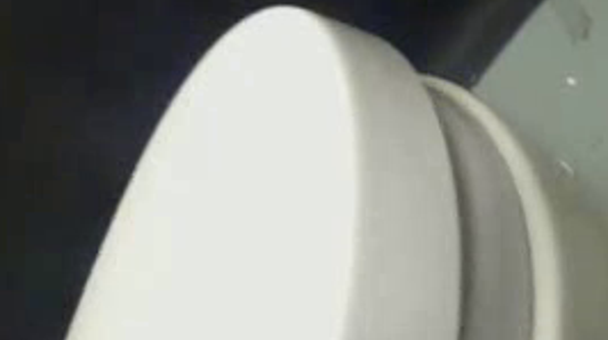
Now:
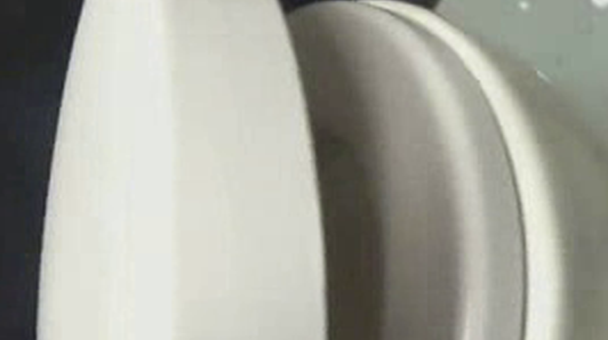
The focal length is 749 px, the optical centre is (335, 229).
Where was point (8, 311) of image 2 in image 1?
[18, 308]
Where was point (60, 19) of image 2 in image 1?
[122, 34]
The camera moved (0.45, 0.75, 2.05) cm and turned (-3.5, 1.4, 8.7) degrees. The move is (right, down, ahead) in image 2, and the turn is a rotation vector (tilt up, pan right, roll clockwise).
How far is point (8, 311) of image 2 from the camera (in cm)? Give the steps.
Same point in image 1: (18, 308)
Lens distortion: too large to triangulate
Depth ~ 110.7 cm
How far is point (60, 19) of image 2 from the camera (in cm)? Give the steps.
Same point in image 1: (122, 34)
Lens distortion: too large to triangulate
Depth ~ 86.1 cm
